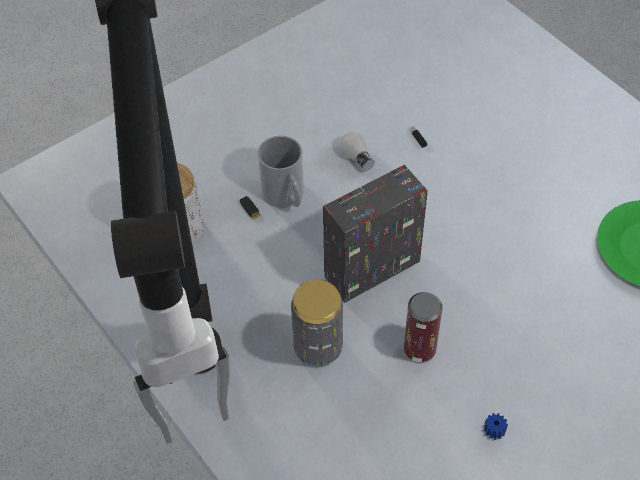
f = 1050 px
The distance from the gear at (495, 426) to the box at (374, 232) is 0.35 metres.
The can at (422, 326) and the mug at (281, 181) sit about 0.39 metres from each other.
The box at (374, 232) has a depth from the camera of 1.65 metres.
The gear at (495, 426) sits 1.60 metres from the camera.
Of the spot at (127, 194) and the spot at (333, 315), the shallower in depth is the spot at (127, 194).
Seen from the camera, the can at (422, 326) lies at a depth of 1.60 metres.
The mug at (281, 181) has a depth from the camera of 1.82 metres.
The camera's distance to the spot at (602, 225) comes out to 1.83 metres.
